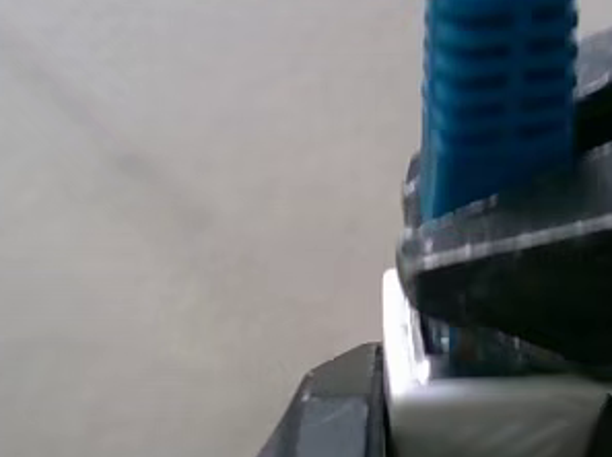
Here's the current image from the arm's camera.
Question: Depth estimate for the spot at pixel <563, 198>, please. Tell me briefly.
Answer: The depth is 6.0 cm.

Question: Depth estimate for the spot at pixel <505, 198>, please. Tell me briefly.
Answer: The depth is 6.3 cm.

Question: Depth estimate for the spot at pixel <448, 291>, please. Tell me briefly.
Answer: The depth is 6.2 cm.

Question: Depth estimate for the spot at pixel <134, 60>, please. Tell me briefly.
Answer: The depth is 14.4 cm.

